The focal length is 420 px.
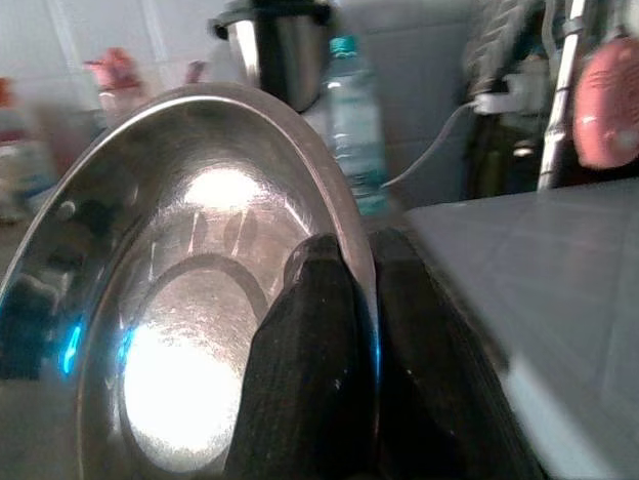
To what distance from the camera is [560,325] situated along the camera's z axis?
0.306 m

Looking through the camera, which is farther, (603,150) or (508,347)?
(603,150)

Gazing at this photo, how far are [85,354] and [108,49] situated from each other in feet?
2.602

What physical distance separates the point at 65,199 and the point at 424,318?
152 millimetres

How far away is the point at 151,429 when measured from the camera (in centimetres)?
15.0

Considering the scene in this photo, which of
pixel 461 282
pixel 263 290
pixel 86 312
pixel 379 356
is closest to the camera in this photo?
pixel 379 356

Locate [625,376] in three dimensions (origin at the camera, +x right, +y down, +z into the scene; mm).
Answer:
(184, 82, 250)

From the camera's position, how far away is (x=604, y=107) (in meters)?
0.469

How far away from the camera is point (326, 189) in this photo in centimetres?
8.8

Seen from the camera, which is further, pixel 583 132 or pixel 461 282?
pixel 583 132

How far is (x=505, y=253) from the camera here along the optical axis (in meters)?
0.437

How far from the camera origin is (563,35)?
51.9cm

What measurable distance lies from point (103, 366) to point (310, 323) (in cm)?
14.4

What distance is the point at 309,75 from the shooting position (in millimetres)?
641

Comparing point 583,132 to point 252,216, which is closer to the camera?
point 252,216

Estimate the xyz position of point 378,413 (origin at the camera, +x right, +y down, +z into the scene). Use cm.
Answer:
(1.0, 2.8, 6.7)

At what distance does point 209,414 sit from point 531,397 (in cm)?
21.6

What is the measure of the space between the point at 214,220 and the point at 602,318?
0.983 ft

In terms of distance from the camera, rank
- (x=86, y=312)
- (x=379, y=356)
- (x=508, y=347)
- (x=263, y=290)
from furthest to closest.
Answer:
(x=508, y=347) → (x=86, y=312) → (x=263, y=290) → (x=379, y=356)

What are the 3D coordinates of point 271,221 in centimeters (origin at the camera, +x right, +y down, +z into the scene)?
(-1.6, -0.6, 14.0)

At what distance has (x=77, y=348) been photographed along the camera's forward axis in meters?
0.172

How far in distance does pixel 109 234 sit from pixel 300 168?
11.0 centimetres

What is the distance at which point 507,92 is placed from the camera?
652mm
